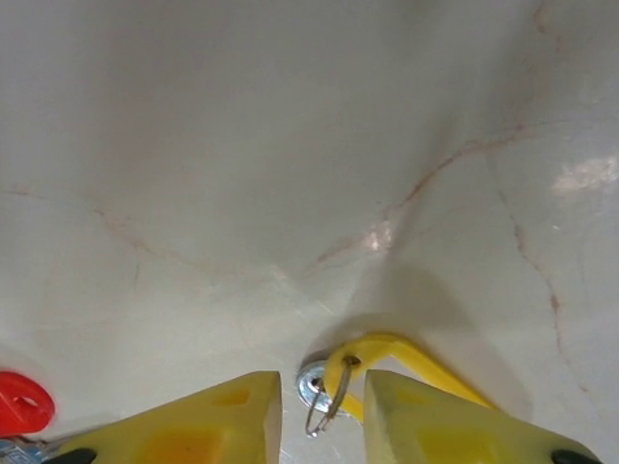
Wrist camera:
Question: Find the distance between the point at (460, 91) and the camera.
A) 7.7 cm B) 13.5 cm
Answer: A

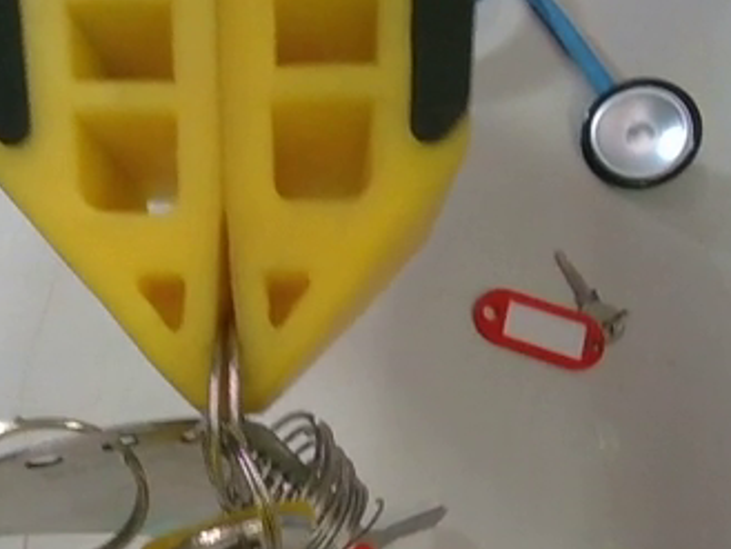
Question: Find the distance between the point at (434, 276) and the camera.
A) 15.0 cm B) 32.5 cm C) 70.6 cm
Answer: B

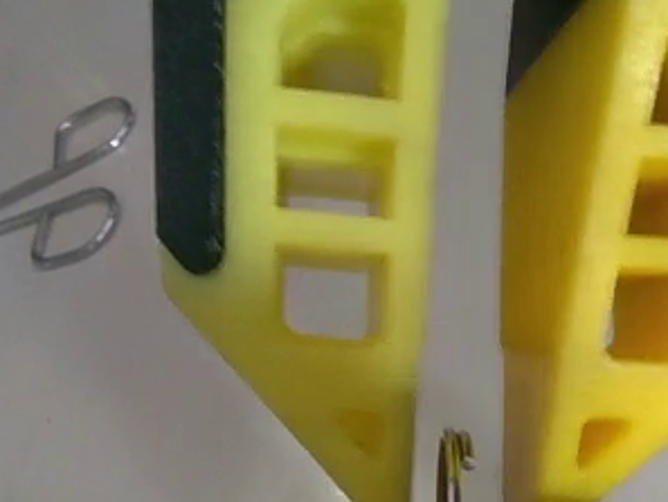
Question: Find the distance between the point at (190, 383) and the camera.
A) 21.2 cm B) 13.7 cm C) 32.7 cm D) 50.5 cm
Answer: C

